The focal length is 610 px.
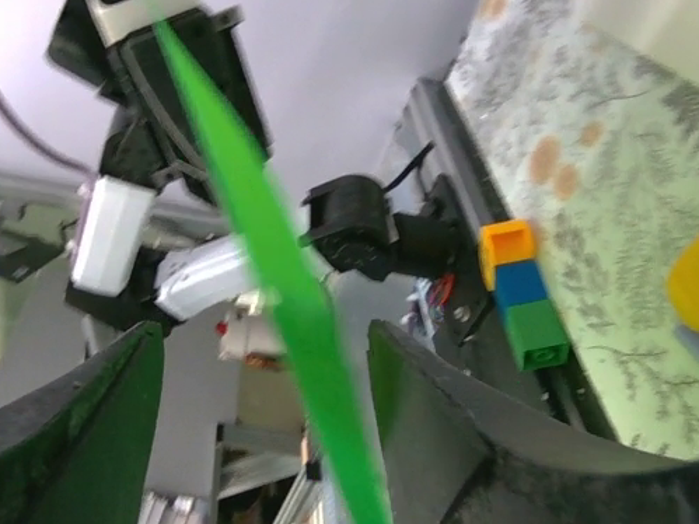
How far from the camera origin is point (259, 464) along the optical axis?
8.752 feet

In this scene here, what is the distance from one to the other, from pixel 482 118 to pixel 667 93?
0.805 feet

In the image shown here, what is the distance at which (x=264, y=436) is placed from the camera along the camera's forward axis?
2.73m

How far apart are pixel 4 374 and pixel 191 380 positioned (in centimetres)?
78.7

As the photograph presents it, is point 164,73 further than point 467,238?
No

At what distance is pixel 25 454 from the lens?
0.06 metres

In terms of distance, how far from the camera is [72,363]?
2.42 m

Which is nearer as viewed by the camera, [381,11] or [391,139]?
[381,11]

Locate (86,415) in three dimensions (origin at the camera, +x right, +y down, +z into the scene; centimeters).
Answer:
(-3.7, 2.2, 8.1)

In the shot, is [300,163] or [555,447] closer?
[555,447]

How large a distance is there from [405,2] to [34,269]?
24.87 inches

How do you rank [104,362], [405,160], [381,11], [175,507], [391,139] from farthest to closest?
[175,507] → [391,139] → [405,160] → [381,11] → [104,362]

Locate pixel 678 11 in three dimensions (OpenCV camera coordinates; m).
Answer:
(0.193, -0.149, 0.384)

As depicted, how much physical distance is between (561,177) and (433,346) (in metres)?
0.23

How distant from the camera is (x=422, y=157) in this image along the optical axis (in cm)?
75.6

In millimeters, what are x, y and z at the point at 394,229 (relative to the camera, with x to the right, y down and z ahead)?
(40, -31, 589)

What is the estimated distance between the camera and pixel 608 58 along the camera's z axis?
0.46m

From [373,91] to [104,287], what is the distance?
1.511 ft

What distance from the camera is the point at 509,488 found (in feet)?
0.20

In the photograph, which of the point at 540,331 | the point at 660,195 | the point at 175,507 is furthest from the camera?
the point at 175,507

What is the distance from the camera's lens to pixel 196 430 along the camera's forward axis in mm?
2538

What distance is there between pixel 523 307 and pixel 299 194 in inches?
20.96

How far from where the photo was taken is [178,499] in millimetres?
2358
